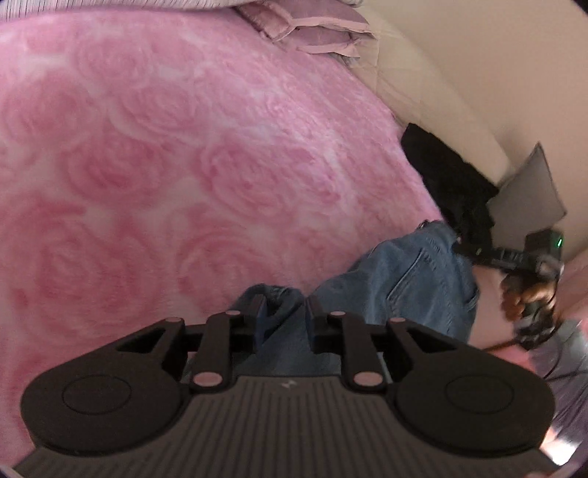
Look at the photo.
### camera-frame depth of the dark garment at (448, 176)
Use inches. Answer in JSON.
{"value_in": 25.2}

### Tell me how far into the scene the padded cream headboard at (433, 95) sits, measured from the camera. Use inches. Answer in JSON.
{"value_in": 30.6}

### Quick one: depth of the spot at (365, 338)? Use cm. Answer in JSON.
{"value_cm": 8.4}

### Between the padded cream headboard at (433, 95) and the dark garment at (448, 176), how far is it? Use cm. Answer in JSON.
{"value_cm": 36.6}

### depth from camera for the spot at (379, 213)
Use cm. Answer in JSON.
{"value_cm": 42.5}

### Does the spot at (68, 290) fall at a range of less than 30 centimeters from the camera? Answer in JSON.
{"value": true}

